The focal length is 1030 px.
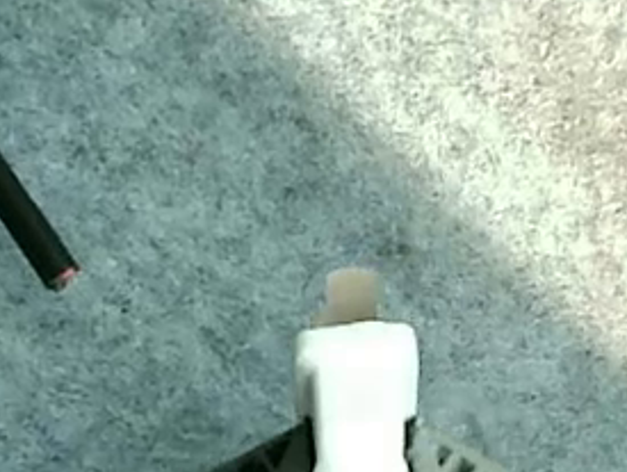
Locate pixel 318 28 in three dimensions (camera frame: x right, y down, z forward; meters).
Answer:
(0.001, -0.034, 0.173)

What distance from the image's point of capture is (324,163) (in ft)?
0.582

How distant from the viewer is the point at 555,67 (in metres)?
0.178

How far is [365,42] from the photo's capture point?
6.85 inches

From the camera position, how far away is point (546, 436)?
19.1cm

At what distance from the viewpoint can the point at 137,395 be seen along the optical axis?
183 millimetres

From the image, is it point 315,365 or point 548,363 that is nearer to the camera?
point 315,365

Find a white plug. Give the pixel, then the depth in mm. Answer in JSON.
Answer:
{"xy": [352, 429], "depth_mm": 122}

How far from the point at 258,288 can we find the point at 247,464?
6.3 cm

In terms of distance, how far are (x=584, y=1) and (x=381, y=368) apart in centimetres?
8.6

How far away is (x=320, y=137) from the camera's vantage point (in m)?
0.177

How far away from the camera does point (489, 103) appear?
0.583ft

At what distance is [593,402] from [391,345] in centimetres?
8.3

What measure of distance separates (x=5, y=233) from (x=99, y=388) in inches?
1.22

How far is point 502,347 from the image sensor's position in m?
0.187

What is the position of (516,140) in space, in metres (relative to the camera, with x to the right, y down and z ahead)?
(0.035, -0.017, 0.180)

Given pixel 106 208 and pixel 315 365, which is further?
pixel 106 208
